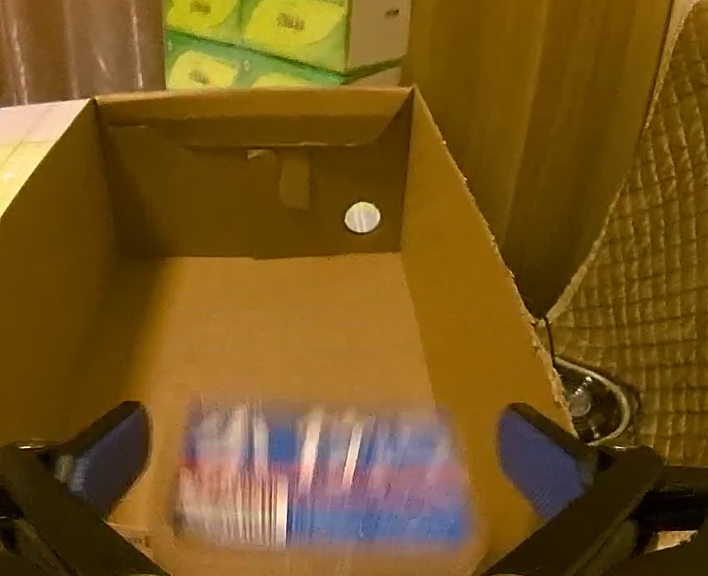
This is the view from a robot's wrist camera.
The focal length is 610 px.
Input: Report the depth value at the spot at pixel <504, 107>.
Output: 29.9 in.
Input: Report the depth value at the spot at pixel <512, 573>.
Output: 2.5 in.
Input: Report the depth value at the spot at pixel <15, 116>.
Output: 24.6 in.
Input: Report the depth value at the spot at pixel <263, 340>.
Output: 14.7 in.
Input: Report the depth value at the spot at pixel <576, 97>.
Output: 30.4 in.
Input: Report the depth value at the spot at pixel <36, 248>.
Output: 10.9 in.
